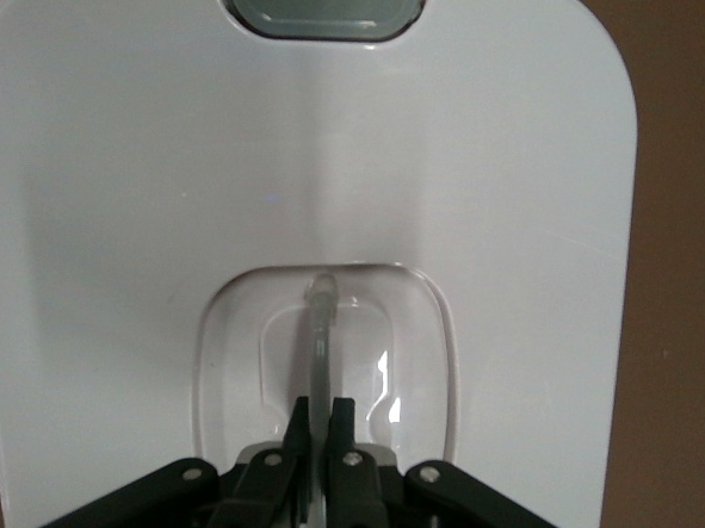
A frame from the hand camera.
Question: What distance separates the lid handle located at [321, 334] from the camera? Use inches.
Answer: 6.3

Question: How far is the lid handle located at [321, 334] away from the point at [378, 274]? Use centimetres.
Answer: 2.9

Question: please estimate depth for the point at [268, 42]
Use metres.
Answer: 0.146

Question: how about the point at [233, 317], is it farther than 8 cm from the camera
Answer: yes

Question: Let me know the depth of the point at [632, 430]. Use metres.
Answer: 0.321

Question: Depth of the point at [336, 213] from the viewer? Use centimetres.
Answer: 16.0

